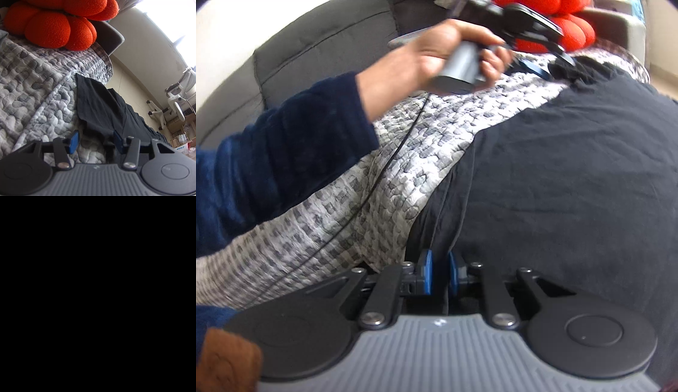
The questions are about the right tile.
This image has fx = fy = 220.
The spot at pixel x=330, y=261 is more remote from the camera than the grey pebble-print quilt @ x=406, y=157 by 11.4 cm.
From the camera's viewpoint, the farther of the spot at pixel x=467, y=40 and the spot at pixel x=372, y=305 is the spot at pixel x=467, y=40.
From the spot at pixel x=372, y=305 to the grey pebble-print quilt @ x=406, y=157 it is 23.1 cm.
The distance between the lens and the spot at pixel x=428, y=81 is 23.4 cm.
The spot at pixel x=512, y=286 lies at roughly 8.3 cm from the camera.
